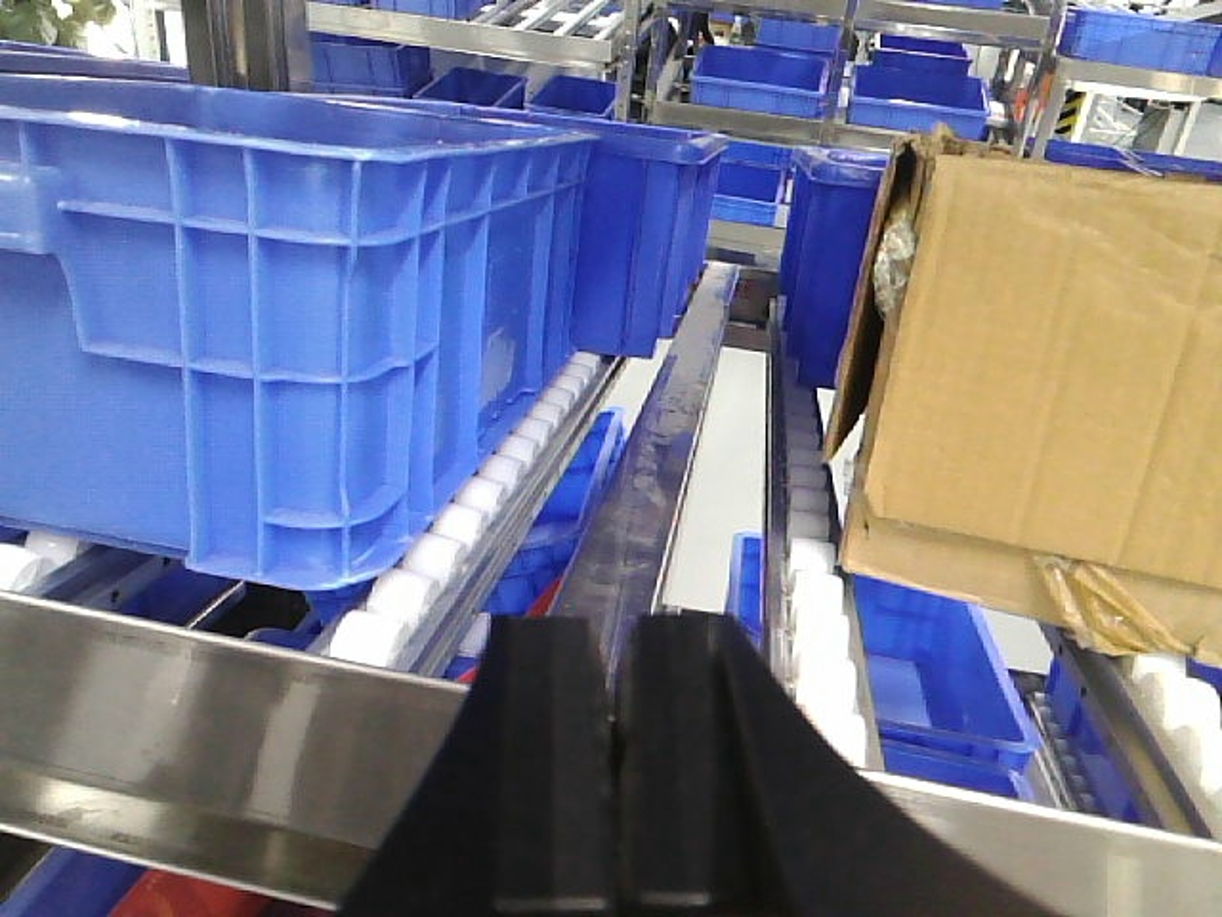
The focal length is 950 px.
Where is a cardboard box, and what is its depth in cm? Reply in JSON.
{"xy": [1041, 365], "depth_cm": 40.2}
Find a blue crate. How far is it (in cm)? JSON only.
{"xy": [270, 308], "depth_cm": 33.3}
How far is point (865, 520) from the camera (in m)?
0.453
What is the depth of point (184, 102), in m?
0.710
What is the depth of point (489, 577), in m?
0.470
